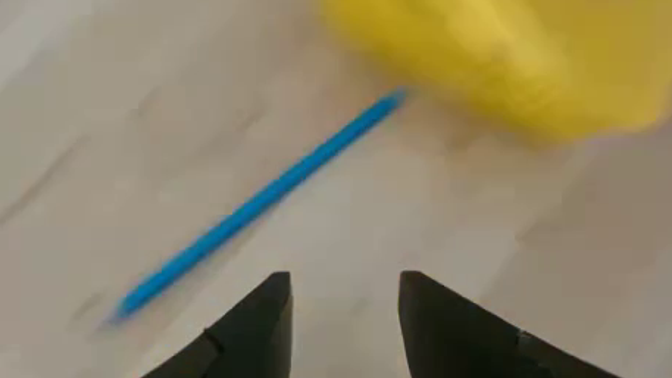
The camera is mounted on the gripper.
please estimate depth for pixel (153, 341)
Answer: It's roughly 19.9cm from the lens.
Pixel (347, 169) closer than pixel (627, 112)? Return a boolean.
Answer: false
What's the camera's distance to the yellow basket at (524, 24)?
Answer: That's 18.8cm.
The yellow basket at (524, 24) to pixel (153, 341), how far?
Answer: It's about 19.9cm.
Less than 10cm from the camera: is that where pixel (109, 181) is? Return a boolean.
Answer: false
